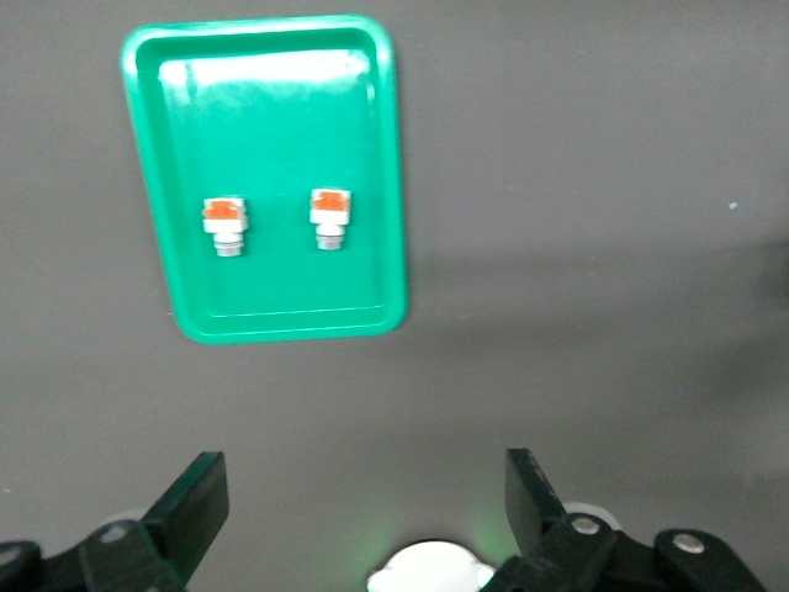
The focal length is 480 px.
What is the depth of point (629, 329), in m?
0.596
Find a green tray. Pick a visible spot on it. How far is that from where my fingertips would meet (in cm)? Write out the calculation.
Where the fingertips would meet: at (368, 482), depth ~ 16.4 cm
Green tray: at (266, 111), depth ~ 50.4 cm
Forward = object depth - fingertip depth = 50.4 - 16.4 = 34.0 cm
Right of the fingertips ~ -12.9 cm
Down from the fingertips ~ -26.3 cm
Total distance = sqrt(forward**2 + right**2 + down**2) = sqrt(34.0**2 + (-12.9)**2 + (-26.3)**2) = 44.9 cm
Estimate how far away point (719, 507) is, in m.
0.692
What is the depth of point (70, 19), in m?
0.471
